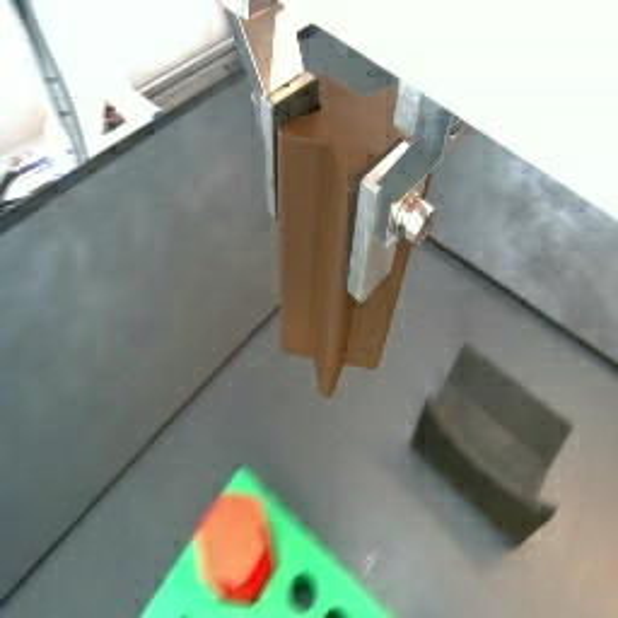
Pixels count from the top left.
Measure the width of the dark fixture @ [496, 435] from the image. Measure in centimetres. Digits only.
14.2

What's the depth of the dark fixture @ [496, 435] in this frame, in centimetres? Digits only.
40.4

